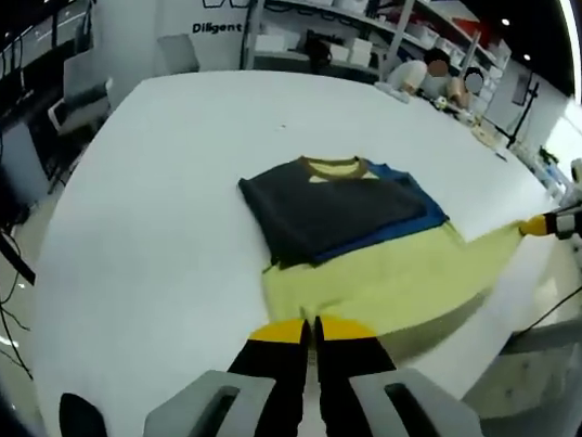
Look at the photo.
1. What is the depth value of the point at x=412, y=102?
104.1 cm
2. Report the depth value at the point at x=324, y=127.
53.7 cm
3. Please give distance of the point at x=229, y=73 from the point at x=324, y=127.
57.8 cm
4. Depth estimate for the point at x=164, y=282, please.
22.3 cm
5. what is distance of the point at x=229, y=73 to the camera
80.1 cm
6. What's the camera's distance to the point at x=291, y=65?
209.4 cm
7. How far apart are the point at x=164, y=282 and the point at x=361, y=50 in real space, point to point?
262.6 cm
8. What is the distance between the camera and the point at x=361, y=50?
188.0 cm
